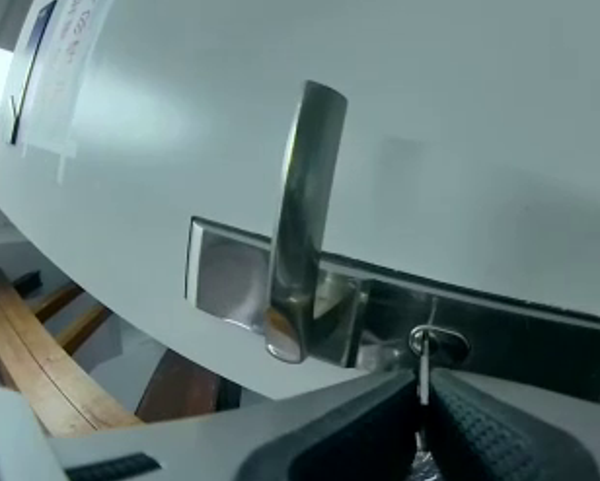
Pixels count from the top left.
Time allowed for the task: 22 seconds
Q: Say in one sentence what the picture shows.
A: The picture shows a gripper holding what looks like a key at the keyhole of a metal plate with a lever handle on a pale surface.
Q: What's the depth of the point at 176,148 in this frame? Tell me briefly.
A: Roughly 25.7 cm from the viewpoint.
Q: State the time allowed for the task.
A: 22 seconds
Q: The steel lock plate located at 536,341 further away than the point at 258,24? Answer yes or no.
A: No
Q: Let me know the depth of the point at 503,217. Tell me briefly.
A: Its depth is about 14.0 cm.
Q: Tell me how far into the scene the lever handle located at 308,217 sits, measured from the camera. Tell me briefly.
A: I'd estimate 13.9 cm.
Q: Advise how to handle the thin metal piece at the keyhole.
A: Grip it firmly and turn it gently.
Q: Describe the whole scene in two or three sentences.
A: A shiny metal lever handle and its plate are mounted on a large, pale, door-like surface. Dark gripper fingers at the bottom hold a thin metal piece, which looks like a key, at the keyhole. Wooden pieces are visible at the lower left, and a sheet with reddish writing is at the upper left.
